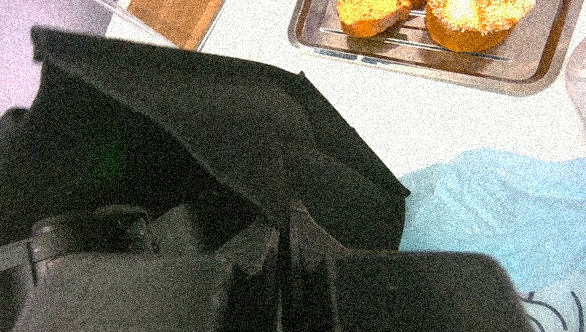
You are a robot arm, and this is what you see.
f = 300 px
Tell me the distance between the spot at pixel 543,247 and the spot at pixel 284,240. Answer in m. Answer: 0.271
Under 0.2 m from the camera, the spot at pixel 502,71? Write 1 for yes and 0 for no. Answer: 0
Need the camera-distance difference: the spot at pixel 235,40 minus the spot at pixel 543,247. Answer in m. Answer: 0.246
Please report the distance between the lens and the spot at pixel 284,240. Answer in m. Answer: 0.099
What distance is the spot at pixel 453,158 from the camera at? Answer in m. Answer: 0.368
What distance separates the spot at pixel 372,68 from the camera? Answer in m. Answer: 0.422
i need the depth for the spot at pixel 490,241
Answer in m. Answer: 0.282
